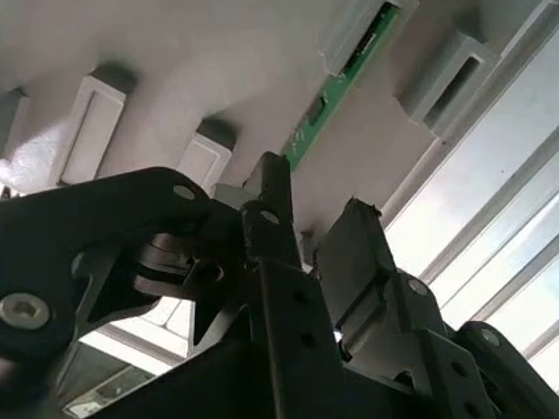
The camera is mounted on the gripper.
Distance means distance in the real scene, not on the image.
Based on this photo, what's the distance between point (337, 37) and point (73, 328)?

6.1 inches

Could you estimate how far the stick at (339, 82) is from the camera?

7.8 inches

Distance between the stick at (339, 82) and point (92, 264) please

5.3 inches

